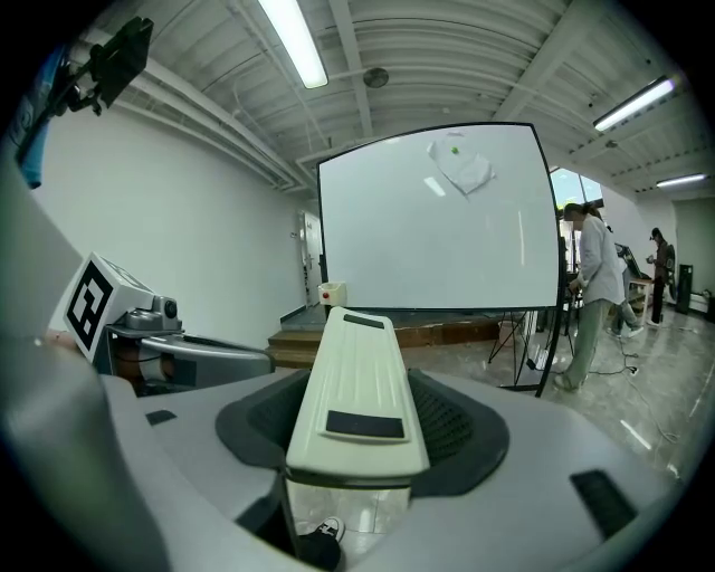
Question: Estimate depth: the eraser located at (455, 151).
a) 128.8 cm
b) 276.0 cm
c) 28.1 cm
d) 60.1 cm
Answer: d

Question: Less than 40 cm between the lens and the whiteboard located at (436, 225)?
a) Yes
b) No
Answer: b

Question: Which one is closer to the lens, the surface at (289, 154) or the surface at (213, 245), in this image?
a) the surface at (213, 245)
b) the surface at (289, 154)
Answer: a

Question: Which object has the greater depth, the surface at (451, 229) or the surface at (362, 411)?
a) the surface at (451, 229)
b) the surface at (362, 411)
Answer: a

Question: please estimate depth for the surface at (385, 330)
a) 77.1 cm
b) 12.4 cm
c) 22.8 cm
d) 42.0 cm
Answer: b

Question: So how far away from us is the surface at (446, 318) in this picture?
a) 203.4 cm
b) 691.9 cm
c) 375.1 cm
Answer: a

